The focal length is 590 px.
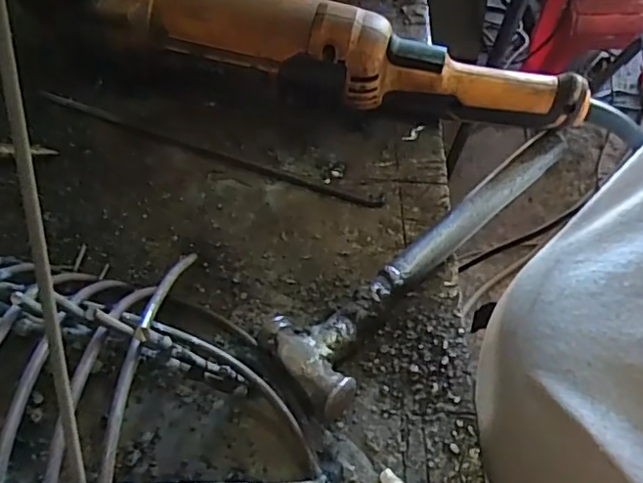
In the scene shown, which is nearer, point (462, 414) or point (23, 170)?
point (23, 170)

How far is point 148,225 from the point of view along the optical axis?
0.381 metres

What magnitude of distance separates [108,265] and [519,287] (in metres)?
0.247

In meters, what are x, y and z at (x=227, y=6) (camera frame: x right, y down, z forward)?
(-0.058, -0.145, 0.362)

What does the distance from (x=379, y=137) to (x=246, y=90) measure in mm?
99

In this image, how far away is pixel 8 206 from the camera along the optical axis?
1.264 feet

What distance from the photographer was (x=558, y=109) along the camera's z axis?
366 mm

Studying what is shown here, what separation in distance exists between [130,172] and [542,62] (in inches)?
50.60

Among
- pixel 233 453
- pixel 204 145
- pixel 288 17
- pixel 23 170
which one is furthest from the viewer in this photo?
pixel 204 145

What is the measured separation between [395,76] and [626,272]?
192 millimetres

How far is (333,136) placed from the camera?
1.322 feet

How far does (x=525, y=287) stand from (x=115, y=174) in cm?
26.9

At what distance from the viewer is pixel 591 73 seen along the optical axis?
144.1cm

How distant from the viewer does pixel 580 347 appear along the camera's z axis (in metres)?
0.253

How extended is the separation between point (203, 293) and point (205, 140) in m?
0.109

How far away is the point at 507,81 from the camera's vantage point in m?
0.373

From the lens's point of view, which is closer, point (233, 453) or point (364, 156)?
point (233, 453)

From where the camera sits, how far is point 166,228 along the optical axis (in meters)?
0.380

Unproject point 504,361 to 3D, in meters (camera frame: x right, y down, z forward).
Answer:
(0.097, 0.063, 0.311)

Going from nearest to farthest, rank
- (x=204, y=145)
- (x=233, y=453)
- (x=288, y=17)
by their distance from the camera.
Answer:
(x=233, y=453), (x=288, y=17), (x=204, y=145)

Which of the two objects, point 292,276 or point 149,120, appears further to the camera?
point 149,120

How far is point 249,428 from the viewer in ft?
1.082

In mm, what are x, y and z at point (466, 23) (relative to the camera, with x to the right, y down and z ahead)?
(371, -556, 1505)
